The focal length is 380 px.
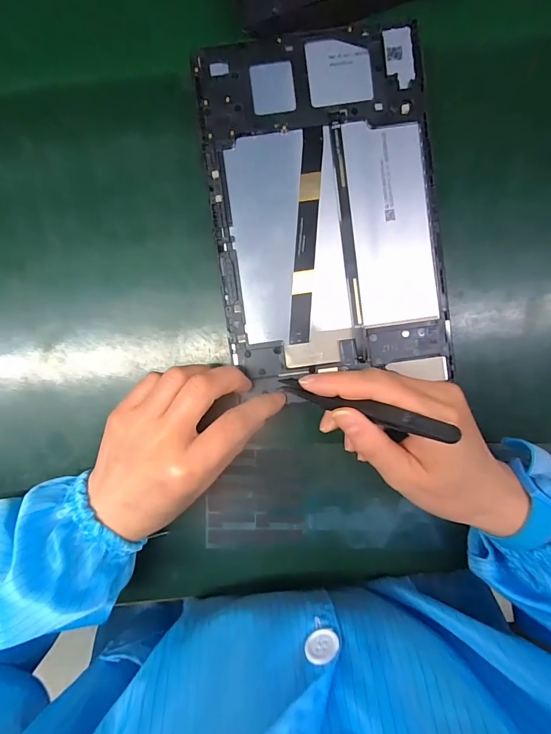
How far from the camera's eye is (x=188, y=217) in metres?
0.280

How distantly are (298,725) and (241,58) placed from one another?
37.7 cm

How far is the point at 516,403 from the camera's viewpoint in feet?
0.954

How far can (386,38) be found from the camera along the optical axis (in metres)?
0.250

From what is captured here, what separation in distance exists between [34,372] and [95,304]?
0.228 feet

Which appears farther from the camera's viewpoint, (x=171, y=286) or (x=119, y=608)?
(x=119, y=608)

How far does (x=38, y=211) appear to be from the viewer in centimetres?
28.7

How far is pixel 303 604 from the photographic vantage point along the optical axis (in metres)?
0.246

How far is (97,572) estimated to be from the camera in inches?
9.17

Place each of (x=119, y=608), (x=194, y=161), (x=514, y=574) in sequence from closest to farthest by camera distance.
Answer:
(x=514, y=574) → (x=194, y=161) → (x=119, y=608)

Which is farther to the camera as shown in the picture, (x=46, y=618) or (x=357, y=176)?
(x=357, y=176)

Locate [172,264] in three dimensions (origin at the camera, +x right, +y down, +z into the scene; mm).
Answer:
(-78, -77, 286)

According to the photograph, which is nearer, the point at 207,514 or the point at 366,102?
the point at 366,102

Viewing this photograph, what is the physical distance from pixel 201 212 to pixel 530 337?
26.5cm

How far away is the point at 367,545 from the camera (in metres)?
0.303

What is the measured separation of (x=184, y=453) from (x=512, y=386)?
0.815 feet

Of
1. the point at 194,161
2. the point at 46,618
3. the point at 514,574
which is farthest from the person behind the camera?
the point at 194,161

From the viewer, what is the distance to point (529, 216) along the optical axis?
284 mm

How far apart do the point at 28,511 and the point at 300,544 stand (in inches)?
7.51

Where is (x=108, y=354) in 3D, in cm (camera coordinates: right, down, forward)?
(-12.7, -1.0, 29.0)

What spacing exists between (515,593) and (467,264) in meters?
0.226

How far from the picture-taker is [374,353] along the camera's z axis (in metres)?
0.260

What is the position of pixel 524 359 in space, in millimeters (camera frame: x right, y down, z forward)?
(191, -6, 292)
